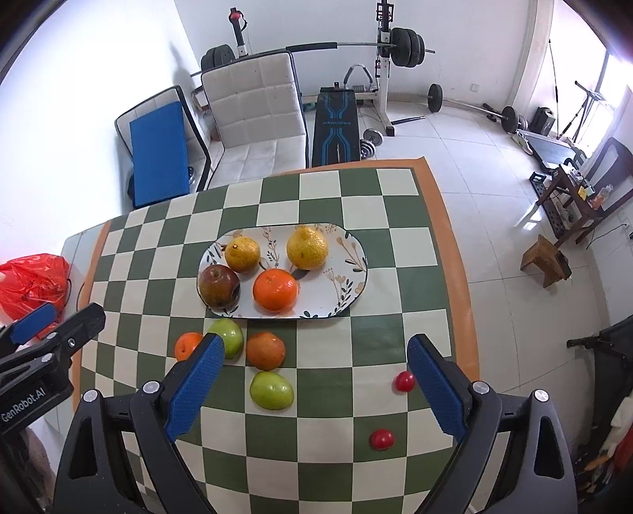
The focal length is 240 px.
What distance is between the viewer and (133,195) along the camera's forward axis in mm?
959

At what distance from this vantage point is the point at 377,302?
369 mm

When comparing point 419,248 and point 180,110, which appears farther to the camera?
point 180,110

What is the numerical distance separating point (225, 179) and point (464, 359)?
103.1cm

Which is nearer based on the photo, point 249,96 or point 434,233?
point 434,233

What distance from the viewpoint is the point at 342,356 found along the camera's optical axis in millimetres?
341

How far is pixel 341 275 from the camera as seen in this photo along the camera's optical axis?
15.12 inches

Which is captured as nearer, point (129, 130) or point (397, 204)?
point (397, 204)

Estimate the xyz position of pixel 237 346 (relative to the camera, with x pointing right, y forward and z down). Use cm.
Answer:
(-11.1, 33.0, 11.3)

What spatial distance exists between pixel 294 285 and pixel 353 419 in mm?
217

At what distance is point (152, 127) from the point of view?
77.7 cm

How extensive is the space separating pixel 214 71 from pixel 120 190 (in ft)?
2.387

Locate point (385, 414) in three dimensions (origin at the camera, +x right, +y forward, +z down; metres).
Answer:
(0.102, 0.298, 0.213)

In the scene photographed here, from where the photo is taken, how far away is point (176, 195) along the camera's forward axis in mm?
909

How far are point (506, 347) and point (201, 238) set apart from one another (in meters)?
1.385

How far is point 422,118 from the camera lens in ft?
5.588

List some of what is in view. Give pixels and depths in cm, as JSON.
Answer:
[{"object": "floral plate", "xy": [348, 273], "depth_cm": 38.1}]

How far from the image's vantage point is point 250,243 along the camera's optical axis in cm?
37.3
